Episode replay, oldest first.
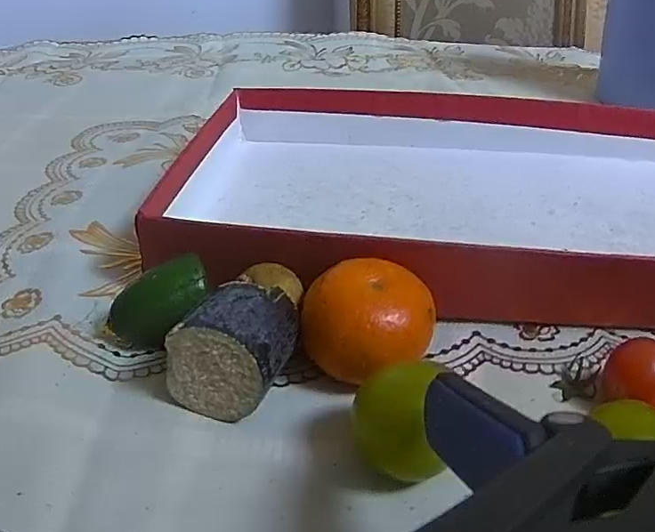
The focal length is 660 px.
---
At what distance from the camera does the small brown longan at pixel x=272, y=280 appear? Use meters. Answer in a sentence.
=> It's 0.224m away.
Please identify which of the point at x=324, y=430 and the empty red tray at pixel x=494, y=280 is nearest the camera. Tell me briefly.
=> The point at x=324, y=430, by the look of it.
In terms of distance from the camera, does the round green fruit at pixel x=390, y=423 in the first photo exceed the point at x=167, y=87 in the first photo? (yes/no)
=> no
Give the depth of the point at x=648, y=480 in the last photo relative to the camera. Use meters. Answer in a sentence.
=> The camera is 0.079m from the point at x=648, y=480 in the last photo.
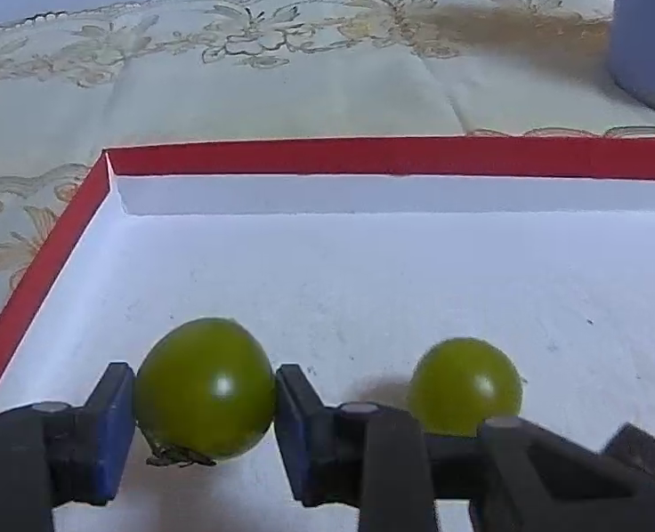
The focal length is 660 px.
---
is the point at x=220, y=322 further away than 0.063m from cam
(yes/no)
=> yes
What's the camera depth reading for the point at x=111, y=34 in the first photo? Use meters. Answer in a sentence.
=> It's roughly 0.951m from the lens.
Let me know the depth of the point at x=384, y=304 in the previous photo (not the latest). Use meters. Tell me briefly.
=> Close to 0.212m.
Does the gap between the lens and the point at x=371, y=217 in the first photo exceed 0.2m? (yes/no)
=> yes
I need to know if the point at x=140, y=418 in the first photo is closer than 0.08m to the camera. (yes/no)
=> no
